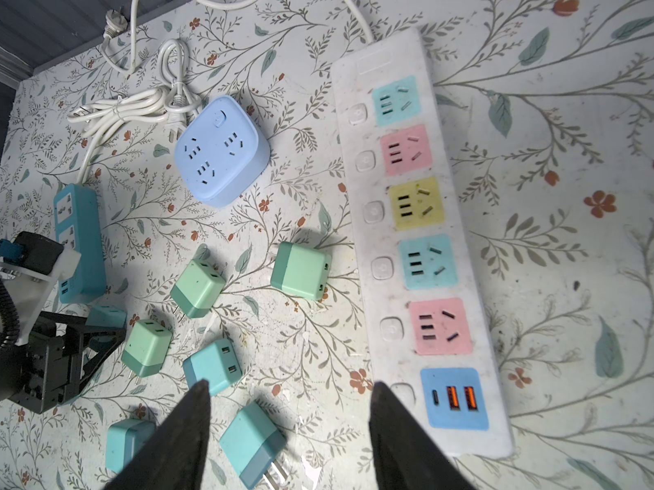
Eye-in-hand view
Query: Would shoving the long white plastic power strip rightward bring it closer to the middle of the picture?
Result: No
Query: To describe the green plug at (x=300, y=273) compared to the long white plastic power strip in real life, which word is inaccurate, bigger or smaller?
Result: Bigger
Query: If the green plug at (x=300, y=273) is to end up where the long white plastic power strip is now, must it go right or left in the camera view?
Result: Right
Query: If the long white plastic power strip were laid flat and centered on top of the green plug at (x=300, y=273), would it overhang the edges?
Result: Yes
